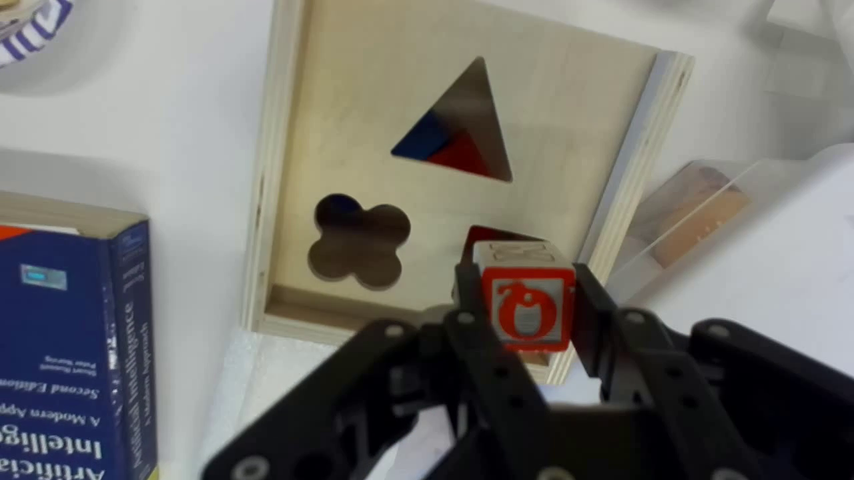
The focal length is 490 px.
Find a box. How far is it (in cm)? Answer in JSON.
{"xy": [365, 214], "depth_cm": 19.8}
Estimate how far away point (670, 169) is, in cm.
31.8
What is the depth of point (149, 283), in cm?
33.5
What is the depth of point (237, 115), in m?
0.297
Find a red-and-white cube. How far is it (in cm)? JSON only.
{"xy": [526, 271], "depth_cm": 15.6}
